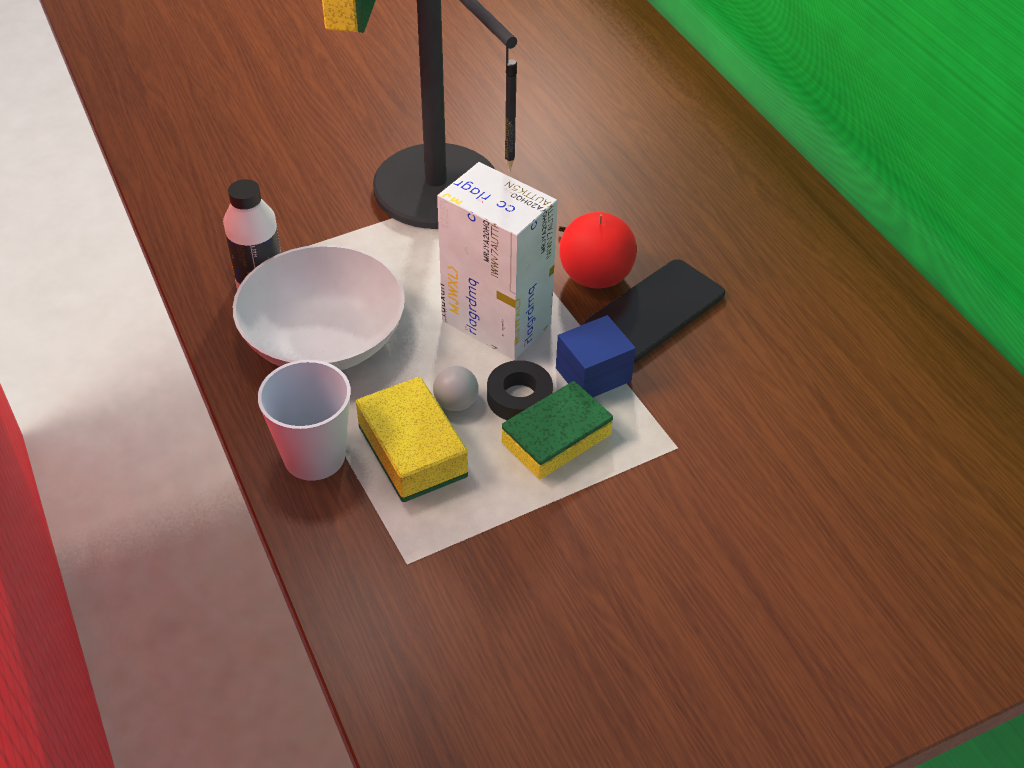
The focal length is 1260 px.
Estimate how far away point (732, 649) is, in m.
1.021
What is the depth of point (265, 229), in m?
1.226
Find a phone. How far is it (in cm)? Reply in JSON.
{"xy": [661, 305], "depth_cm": 127.5}
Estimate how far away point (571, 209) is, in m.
1.387
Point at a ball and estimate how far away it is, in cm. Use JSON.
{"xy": [455, 388], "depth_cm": 115.6}
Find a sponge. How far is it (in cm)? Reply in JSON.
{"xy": [412, 439], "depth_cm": 111.4}
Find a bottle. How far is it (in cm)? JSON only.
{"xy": [249, 229], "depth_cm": 121.9}
